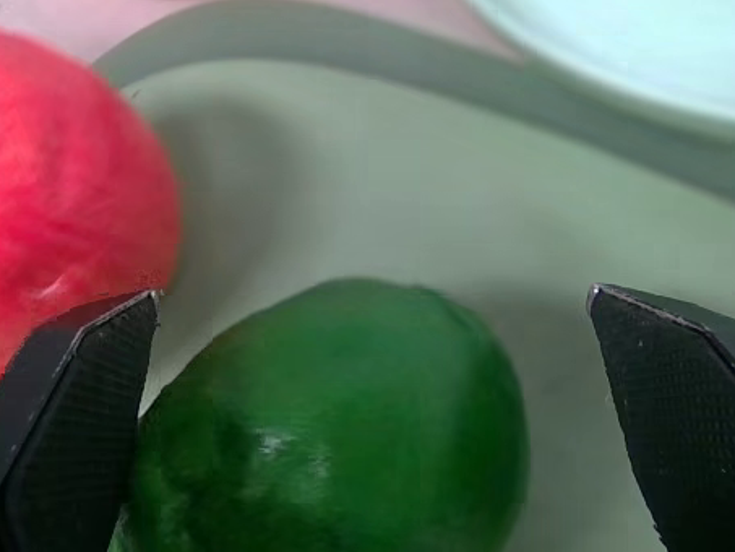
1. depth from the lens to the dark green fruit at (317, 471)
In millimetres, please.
The depth is 79 millimetres.
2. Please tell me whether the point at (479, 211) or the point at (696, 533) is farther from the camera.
The farther one is the point at (479, 211).
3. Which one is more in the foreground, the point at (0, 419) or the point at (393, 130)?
That's the point at (0, 419).
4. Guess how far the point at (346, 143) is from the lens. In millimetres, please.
163 millimetres or so.
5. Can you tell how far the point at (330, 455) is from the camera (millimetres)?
Estimated at 80 millimetres.
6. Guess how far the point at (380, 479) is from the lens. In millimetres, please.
The depth is 82 millimetres.
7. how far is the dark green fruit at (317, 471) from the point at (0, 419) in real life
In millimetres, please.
Around 37 millimetres, point to point.
